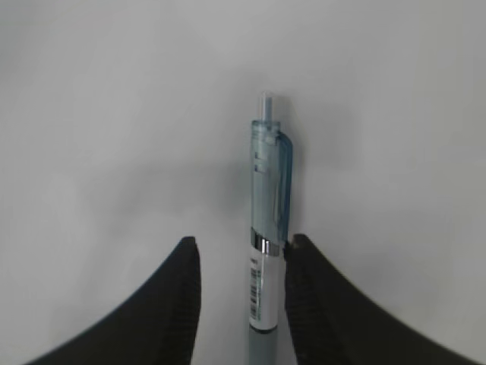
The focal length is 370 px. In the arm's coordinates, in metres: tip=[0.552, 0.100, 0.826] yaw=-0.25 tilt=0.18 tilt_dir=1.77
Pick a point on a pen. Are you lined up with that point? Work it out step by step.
Pen: pixel (267, 198)
Spot straight below the gripper: (245, 208)
Offset right in the picture ≈ 0.008 m
Offset up in the picture ≈ 0.008 m
Picture right, in the arm's axes = (cos(yaw), sin(yaw)) = (cos(-0.25), sin(-0.25)) = (0.969, -0.247)
Picture up, in the arm's axes = (-sin(yaw), cos(yaw)) = (0.247, 0.969)
Move = offset right · picture right + offset up · picture up = 0.008 · (0.969, -0.247) + 0.008 · (0.247, 0.969) = (0.010, 0.006) m
Target = tip + move = (0.552, 0.100) + (0.010, 0.006) = (0.562, 0.106) m
Distance to move = √(0.010² + 0.006²) = 0.012 m
Lined up (within 0.02 m)? 0.012 < 0.02, so yes
